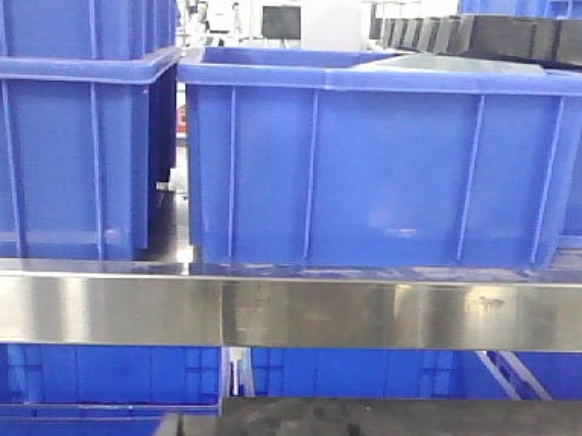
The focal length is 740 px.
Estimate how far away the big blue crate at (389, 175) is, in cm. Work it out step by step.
Real size ≈ 15.6 cm
Edge pixels: (387, 264), (393, 71)
Apparent size = √((393 − 387)² + (264 − 71)²) = 193 px
Depth = focal length × real size / apparent size = 740 × 15.6 / 193 = 59.8 cm
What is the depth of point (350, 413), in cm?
73.2
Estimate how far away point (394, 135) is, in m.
0.591
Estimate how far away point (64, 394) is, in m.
1.650
